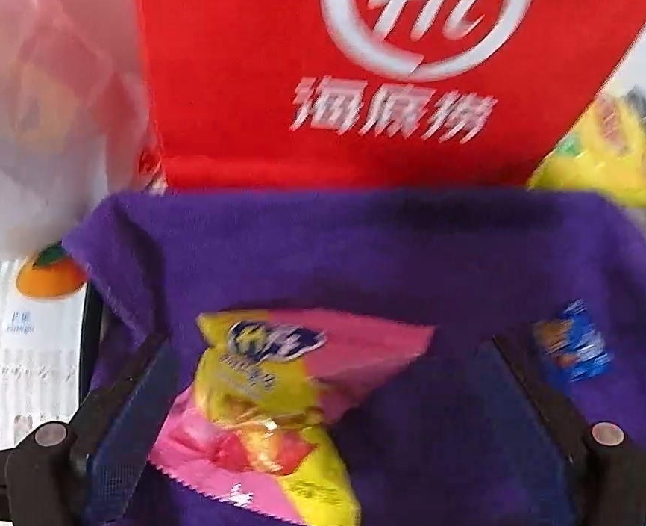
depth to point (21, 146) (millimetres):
166
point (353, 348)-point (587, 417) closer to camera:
point (353, 348)
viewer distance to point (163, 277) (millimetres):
233
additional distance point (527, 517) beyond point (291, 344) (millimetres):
33
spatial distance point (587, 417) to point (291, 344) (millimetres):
192
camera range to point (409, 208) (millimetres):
257
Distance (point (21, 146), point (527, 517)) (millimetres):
306
